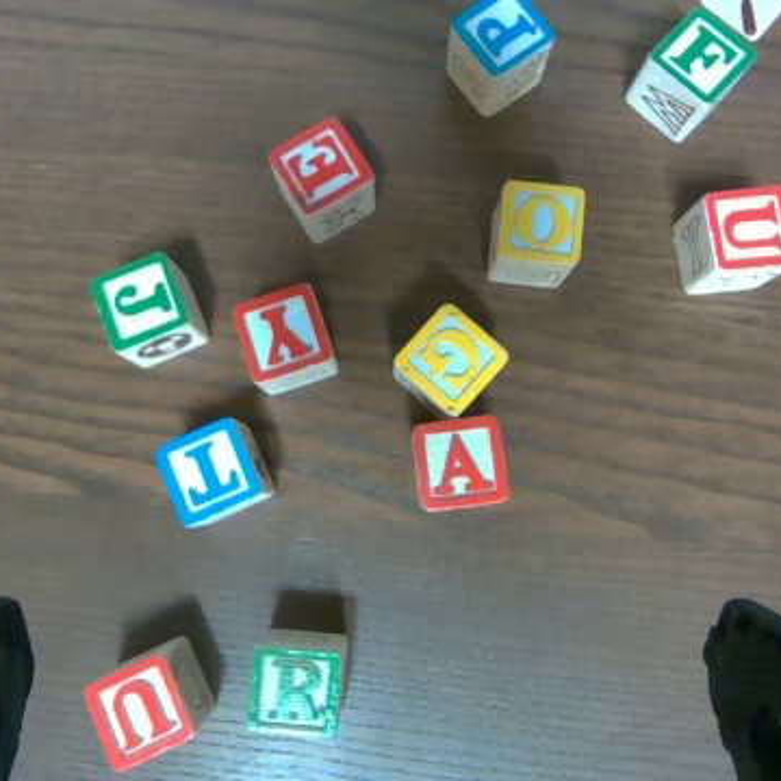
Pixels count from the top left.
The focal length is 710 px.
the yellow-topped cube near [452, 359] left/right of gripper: right
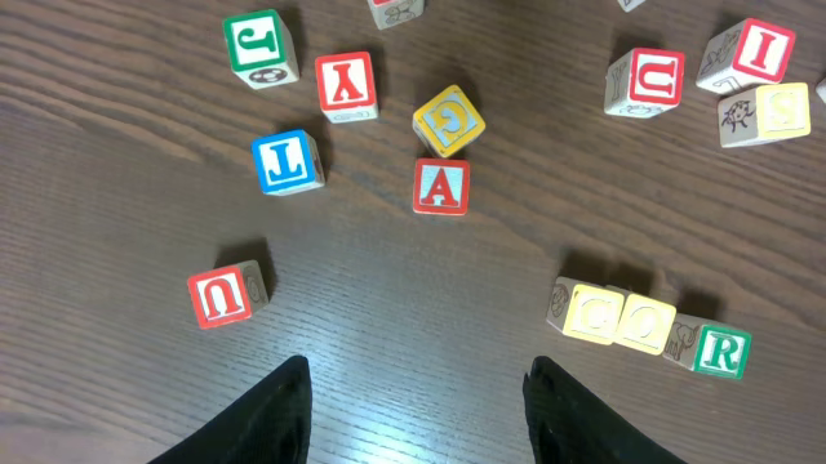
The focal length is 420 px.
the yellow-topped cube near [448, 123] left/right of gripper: right
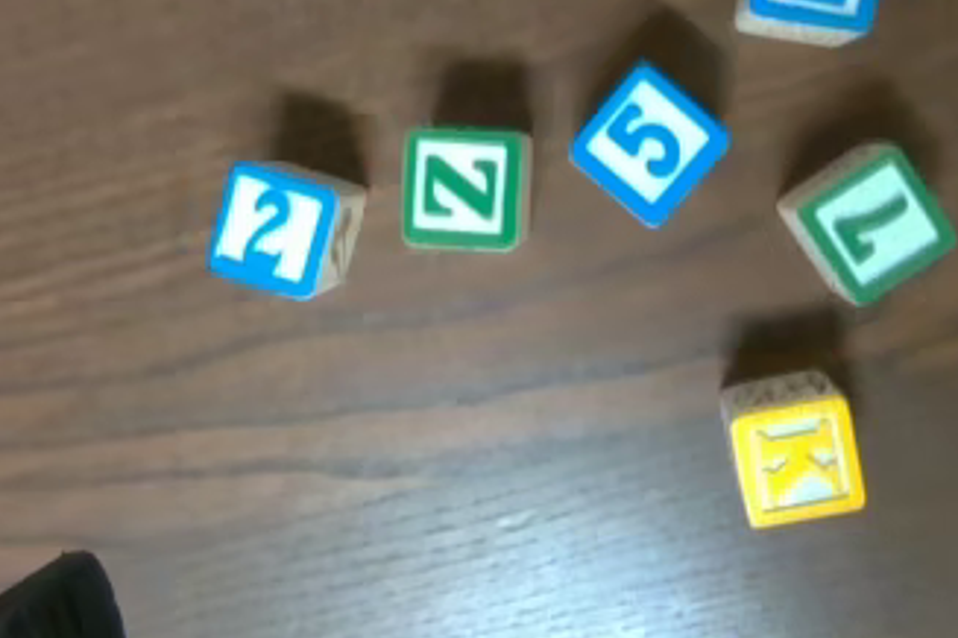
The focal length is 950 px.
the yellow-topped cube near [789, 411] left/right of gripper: right
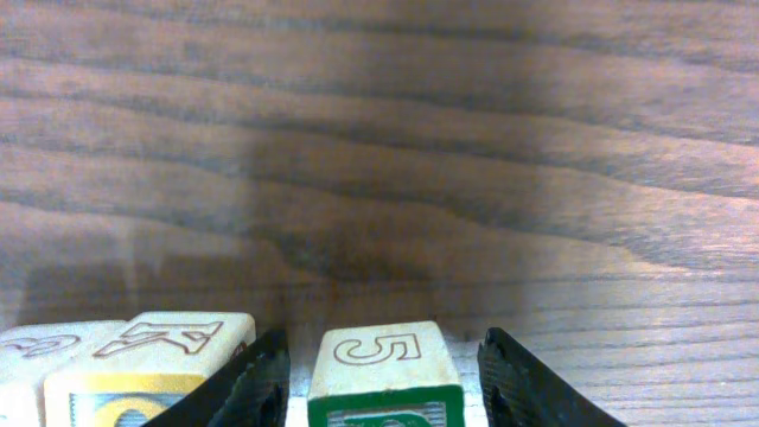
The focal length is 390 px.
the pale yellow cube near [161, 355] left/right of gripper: left
